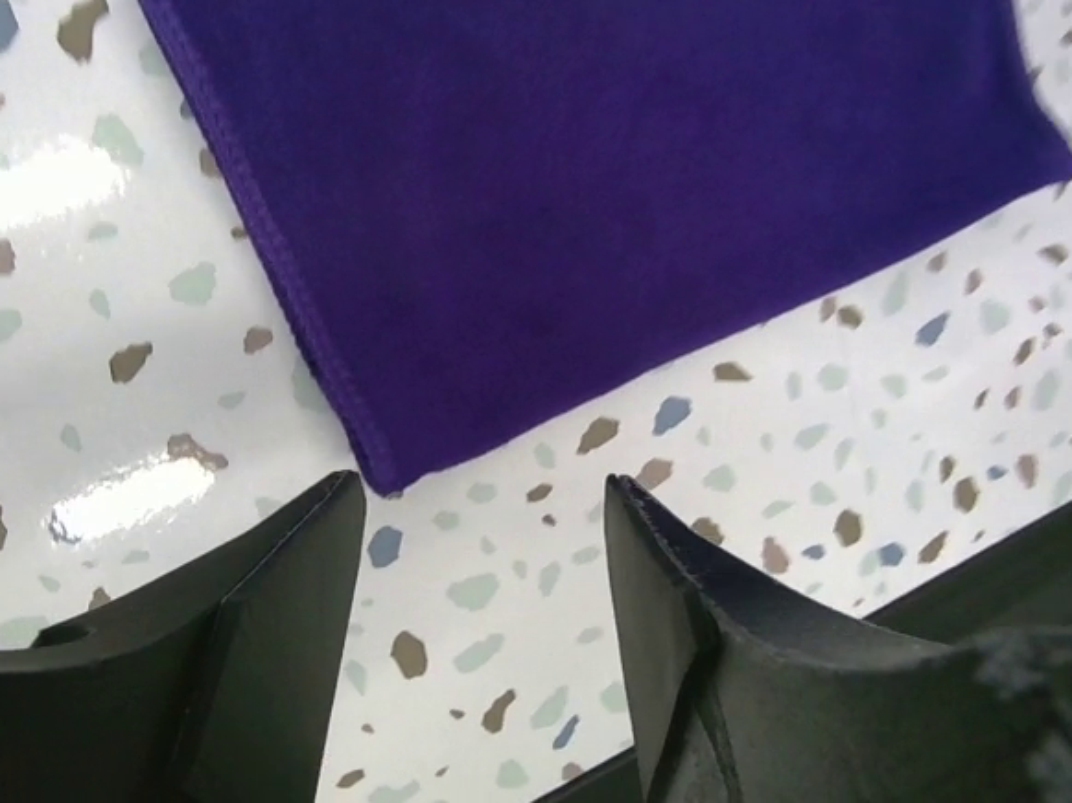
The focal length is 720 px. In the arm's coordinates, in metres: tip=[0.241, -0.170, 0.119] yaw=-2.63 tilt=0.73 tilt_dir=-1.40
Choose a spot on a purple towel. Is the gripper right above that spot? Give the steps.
Purple towel: at (535, 157)
Where the gripper would land: (408, 395)
Offset right in the image ≈ 0.045 m
Offset up in the image ≈ 0.079 m
Image right, in the arm's axes = (cos(yaw), sin(yaw)) = (cos(-2.63), sin(-2.63)) = (-0.872, -0.490)
Image up, in the arm's axes = (-sin(yaw), cos(yaw)) = (0.490, -0.872)
Move = offset right × image right + offset up × image up = 0.045 × (-0.872, -0.490) + 0.079 × (0.490, -0.872) = (-0.001, -0.091) m
Target = tip + move = (0.241, -0.170) + (-0.001, -0.091) = (0.240, -0.261) m
Length of the move = √((-0.001)² + (-0.091)²) = 0.091 m
Lined up (within 0.02 m)? 0.091 ≥ 0.02, so no
